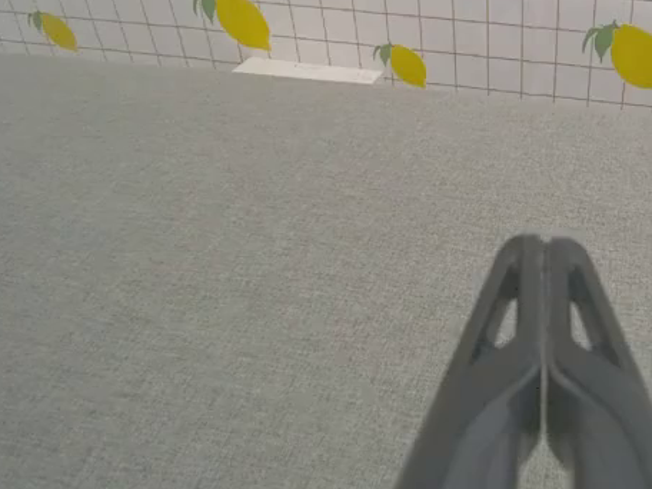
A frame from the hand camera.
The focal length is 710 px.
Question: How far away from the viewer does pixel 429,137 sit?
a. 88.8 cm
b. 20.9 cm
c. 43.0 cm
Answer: c. 43.0 cm

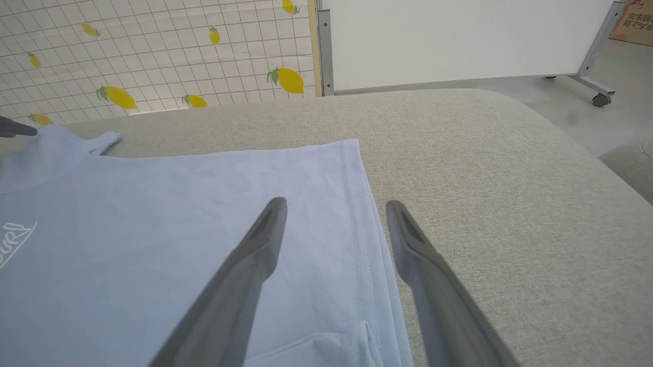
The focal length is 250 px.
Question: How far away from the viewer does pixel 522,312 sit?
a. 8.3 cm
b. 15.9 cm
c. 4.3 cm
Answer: b. 15.9 cm

